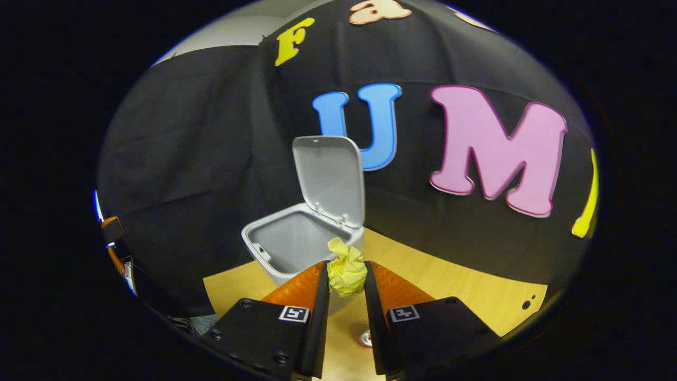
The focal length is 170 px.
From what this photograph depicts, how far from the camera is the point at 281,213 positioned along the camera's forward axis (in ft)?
1.30

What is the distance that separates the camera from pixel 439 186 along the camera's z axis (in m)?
0.40

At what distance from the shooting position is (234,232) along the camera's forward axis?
2.425 ft

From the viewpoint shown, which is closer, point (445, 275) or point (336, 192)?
point (336, 192)

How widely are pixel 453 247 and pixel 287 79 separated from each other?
0.93 m

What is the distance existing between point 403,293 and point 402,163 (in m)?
0.43

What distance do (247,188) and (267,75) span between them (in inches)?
21.70

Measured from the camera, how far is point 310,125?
608 millimetres

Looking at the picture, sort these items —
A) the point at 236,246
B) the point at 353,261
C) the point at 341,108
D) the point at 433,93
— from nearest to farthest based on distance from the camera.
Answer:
1. the point at 353,261
2. the point at 433,93
3. the point at 341,108
4. the point at 236,246

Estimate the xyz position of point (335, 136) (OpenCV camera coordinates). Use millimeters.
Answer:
(-10, -113, 275)

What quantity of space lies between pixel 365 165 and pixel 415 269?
1.436ft

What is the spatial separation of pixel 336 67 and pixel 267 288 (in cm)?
86.4

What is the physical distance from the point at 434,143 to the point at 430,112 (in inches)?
3.45

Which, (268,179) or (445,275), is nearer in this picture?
(445,275)

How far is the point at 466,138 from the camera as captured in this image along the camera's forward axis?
283 millimetres

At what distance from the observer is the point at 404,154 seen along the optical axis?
0.43 m

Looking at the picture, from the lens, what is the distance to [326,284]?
10.1 cm

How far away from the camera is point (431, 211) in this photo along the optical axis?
45.0 centimetres

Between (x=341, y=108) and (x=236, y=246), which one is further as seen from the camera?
(x=236, y=246)

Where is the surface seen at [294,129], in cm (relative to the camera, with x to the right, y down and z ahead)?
(-20.7, -33.1, 68.3)

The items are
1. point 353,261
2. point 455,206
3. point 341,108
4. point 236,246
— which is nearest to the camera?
point 353,261

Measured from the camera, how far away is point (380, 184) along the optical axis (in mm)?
552

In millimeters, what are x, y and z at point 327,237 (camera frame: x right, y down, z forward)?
(-34, 122, 420)
